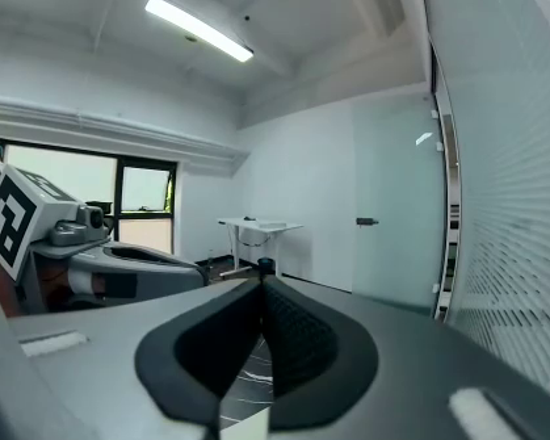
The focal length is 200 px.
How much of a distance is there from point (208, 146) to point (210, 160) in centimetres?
53.7

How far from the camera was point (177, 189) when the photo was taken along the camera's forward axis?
3.031 m

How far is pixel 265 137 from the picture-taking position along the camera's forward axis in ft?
10.070

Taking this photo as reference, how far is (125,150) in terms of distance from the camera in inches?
88.76

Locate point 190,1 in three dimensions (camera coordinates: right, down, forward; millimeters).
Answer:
(-844, -2156, 1175)

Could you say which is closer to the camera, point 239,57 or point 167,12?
point 167,12

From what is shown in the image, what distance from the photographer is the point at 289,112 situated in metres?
2.778

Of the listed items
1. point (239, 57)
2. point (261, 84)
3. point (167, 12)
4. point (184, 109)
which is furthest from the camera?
point (261, 84)

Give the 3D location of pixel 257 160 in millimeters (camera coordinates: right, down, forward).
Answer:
(-284, -982, 3214)

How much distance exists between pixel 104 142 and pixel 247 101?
257.0cm

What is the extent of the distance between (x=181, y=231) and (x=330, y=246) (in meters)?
2.294

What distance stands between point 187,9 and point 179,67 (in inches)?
67.80

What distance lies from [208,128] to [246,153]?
795 millimetres

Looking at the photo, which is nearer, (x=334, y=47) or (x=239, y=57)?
(x=239, y=57)

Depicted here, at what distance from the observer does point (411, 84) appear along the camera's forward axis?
167.6 centimetres

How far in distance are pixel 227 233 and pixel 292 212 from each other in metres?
1.541

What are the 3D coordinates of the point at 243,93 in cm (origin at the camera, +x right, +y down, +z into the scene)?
(-61.2, -245.9, 338.4)

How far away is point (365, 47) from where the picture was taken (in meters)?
1.934

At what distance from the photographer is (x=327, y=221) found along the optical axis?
97.82 inches

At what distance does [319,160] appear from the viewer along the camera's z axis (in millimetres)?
2486

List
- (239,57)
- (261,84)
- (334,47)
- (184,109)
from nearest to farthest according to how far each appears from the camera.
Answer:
(239,57), (334,47), (184,109), (261,84)

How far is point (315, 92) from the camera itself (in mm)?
2477
